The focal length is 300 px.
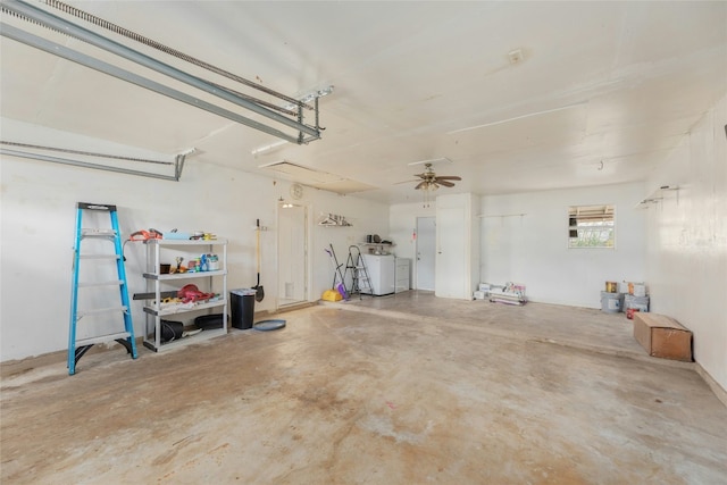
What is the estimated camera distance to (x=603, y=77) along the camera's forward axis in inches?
86.4

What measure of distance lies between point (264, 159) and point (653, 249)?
622cm

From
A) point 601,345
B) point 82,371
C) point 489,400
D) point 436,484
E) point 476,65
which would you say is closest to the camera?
point 436,484

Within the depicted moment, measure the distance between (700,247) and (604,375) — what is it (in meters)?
1.55

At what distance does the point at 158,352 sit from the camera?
349 cm

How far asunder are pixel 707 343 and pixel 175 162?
246 inches

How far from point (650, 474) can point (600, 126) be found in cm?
297

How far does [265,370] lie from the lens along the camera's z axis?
9.87ft

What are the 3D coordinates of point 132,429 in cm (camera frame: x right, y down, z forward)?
(-160, 129, 205)

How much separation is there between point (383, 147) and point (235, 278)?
10.4ft

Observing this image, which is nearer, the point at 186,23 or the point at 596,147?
the point at 186,23

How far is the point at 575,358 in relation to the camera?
11.1 feet

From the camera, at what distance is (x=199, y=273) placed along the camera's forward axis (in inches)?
155

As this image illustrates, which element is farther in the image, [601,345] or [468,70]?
[601,345]

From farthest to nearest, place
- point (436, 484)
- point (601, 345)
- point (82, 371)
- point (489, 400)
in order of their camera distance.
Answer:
point (601, 345) → point (82, 371) → point (489, 400) → point (436, 484)

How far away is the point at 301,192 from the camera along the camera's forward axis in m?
5.96

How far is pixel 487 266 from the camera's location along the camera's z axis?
7102 mm

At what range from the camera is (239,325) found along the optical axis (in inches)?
175

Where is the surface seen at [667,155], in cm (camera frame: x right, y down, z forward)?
(403, -116, 393)

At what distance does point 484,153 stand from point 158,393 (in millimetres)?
4408

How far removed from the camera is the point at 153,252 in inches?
154

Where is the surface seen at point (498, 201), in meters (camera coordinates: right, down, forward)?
(3.17, -0.96, 6.97)

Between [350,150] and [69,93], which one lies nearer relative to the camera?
[69,93]
